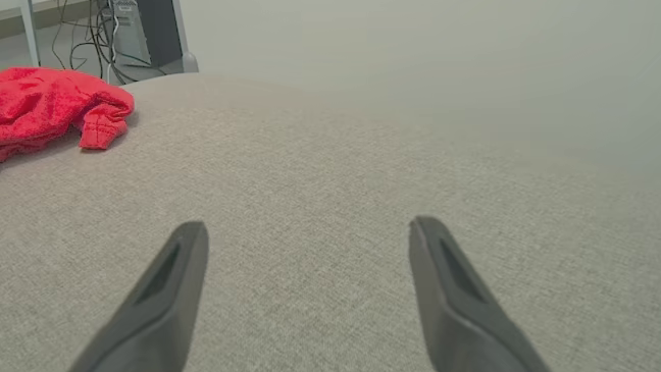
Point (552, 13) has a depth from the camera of 57.2 cm.
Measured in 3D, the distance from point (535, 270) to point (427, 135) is 16.2 cm.
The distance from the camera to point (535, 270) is 22.4 cm.
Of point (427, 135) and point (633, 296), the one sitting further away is point (427, 135).
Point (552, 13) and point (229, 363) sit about 54.5 cm from each other.
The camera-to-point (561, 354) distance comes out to 18.4 cm.
